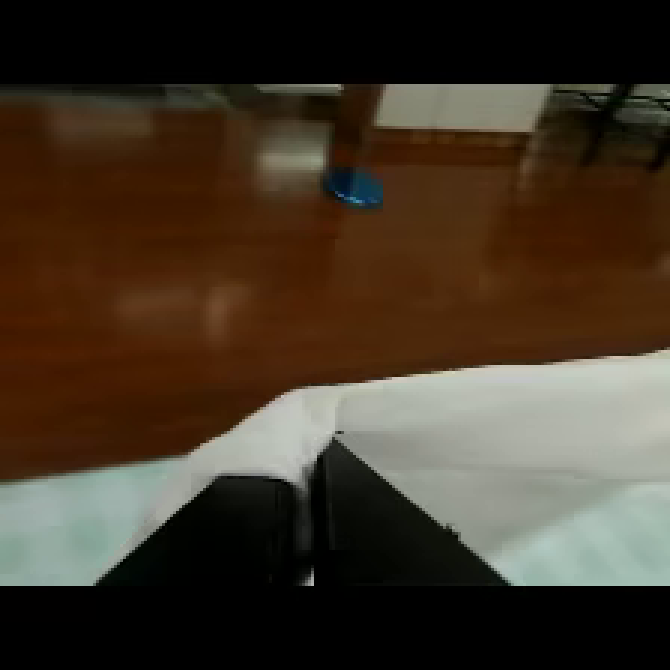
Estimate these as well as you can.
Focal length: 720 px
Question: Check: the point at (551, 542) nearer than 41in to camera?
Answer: Yes.

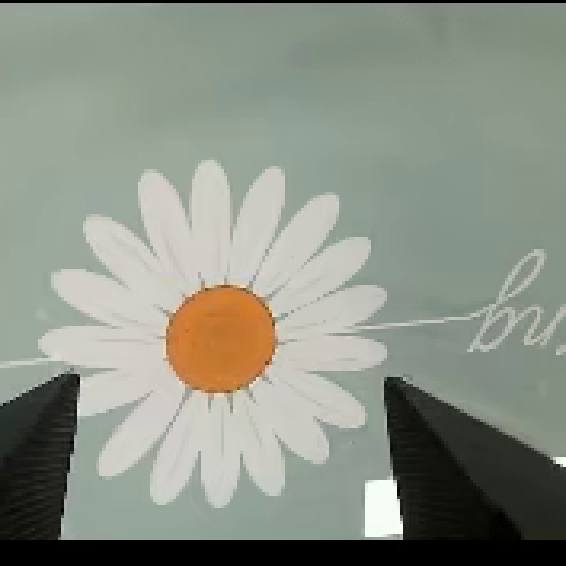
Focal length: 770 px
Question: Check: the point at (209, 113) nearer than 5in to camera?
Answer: No.

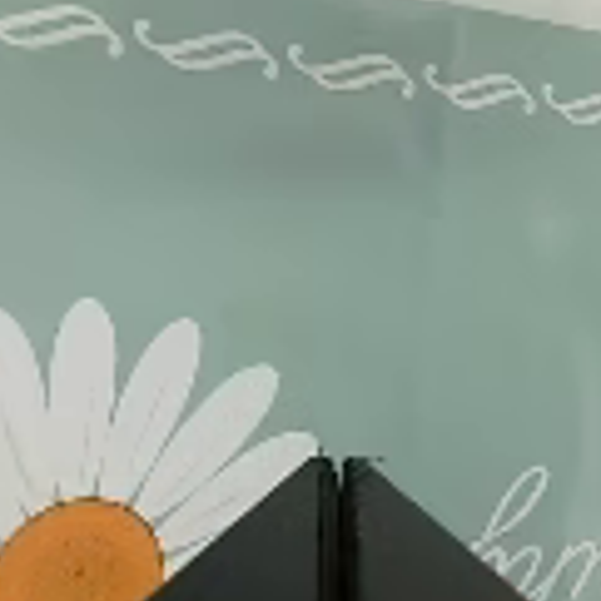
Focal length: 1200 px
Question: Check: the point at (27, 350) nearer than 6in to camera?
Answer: No.

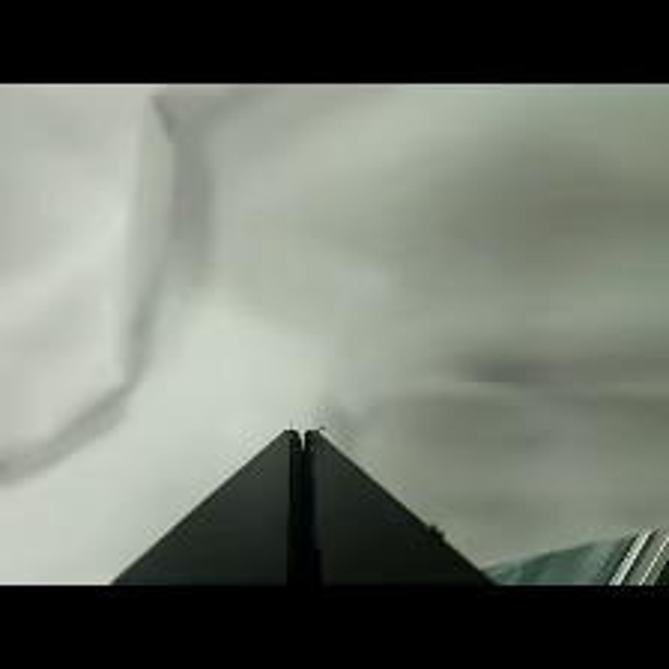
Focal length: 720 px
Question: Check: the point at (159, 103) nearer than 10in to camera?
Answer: Yes.

